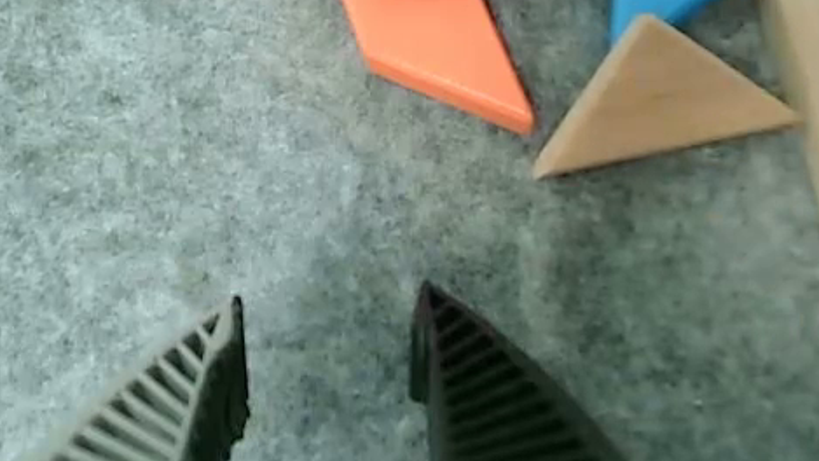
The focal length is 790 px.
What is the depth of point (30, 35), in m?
0.16
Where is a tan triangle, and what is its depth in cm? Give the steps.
Pixel: (660, 95)
Edge pixels: (638, 18), (666, 150)
Apparent size = sqrt((666 - 638)**2 + (150 - 18)**2) = 135 px
Physical size ~ 2.3 cm
Distance from the camera = focal length * physical size / apparent size = 790 * 2.3 / 135 = 13.5 cm
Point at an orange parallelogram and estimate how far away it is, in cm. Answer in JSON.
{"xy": [426, 35], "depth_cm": 14.3}
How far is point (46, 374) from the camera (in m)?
0.14
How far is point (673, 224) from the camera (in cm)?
13.6
